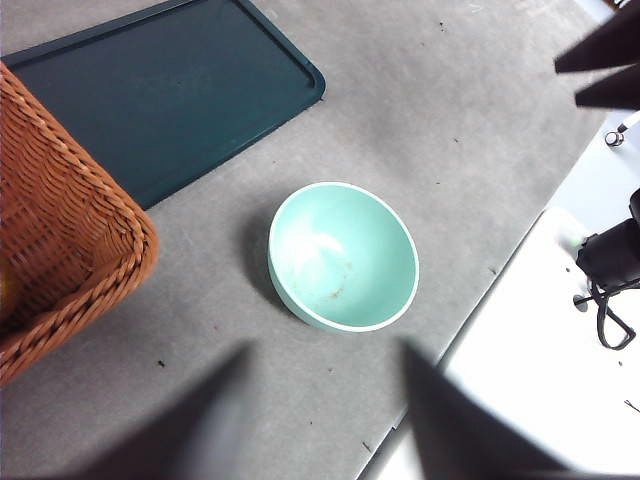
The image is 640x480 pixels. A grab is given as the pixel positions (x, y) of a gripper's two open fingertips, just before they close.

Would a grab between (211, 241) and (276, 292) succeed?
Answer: No

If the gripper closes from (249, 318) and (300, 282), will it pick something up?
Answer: Yes

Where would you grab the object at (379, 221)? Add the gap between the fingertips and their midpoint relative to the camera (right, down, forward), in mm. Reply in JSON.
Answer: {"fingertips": [[344, 270], [402, 348]], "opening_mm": 75, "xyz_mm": [36, 54, 356]}

